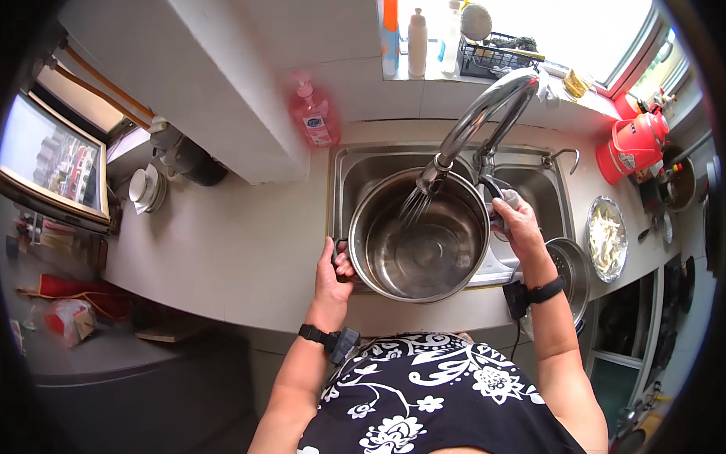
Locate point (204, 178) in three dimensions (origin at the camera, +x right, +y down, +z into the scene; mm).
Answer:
(-486, -145, 607)

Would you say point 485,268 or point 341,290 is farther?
point 485,268

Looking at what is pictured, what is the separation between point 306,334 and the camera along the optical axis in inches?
14.74

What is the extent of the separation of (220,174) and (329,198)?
0.36 metres

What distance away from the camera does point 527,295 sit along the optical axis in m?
0.32

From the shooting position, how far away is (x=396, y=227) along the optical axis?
593mm

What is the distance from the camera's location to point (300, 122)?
21.02 inches

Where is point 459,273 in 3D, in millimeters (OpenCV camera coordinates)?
(216, 104, 497)

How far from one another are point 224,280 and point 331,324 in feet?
1.45

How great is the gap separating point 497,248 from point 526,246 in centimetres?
27.4

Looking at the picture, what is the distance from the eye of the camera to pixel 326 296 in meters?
0.41

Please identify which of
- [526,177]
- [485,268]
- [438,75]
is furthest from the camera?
[526,177]

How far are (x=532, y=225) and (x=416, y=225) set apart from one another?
0.992ft

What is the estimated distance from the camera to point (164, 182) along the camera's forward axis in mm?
677

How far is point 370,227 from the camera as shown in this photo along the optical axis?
0.54 m

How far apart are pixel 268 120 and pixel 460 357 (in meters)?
0.52

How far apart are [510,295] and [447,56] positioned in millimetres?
538

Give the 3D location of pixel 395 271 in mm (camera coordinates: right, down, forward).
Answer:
(76, 107, 562)

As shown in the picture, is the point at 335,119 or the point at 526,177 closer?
the point at 335,119

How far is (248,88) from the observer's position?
32.5cm

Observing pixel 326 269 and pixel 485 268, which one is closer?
pixel 326 269

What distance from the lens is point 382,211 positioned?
22.11 inches

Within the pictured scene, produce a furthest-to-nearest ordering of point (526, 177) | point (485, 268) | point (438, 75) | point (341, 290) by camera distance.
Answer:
point (526, 177) → point (485, 268) → point (438, 75) → point (341, 290)
